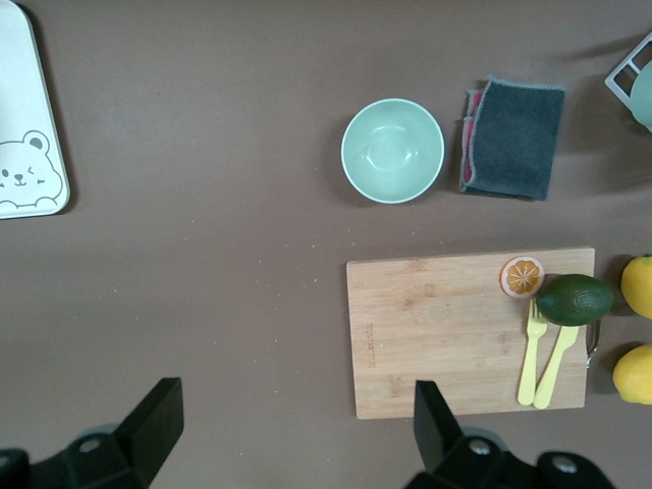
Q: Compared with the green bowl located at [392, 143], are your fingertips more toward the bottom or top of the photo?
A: bottom
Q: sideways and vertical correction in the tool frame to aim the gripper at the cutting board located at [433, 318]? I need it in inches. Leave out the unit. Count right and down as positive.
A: [6, 3]
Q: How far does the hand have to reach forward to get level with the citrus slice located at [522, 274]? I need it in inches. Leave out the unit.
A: 14
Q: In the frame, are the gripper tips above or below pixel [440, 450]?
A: above
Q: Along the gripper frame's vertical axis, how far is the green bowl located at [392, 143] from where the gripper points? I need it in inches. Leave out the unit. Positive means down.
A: -6
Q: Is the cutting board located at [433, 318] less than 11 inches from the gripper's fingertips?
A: no
